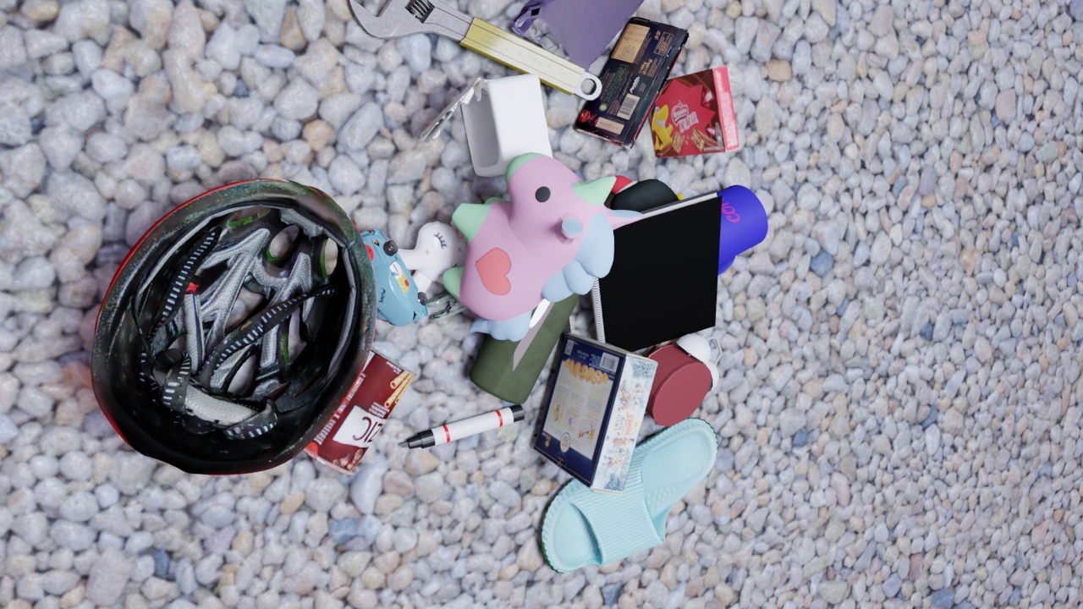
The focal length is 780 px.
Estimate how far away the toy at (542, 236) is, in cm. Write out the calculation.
Edges: (450, 293), (616, 177)
True size ≈ 19.8 cm
Size in pixels = √((616 - 450)² + (293 - 177)²) = 203 px
Depth = focal length · true size / size in pixels = 780 · 19.8 / 203 = 76.1 cm
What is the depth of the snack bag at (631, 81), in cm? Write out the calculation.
Edges: (660, 22), (601, 139)
True size ≈ 14.9 cm
Size in pixels = √((660 - 601)² + (139 - 22)²) = 131 px
Depth = focal length · true size / size in pixels = 780 · 14.9 / 131 = 88.7 cm
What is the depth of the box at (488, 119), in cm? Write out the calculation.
Edges: (421, 136), (549, 136)
True size ≈ 13.0 cm
Size in pixels = 549 - 421 = 128 px
Depth = focal length · true size / size in pixels = 780 · 13.0 / 128 = 79.2 cm
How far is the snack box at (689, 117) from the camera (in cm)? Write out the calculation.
Edges: (685, 74), (697, 154)
True size ≈ 9.2 cm
Size in pixels = √((697 - 685)² + (154 - 74)²) = 81 px
Depth = focal length · true size / size in pixels = 780 · 9.2 / 81 = 88.6 cm
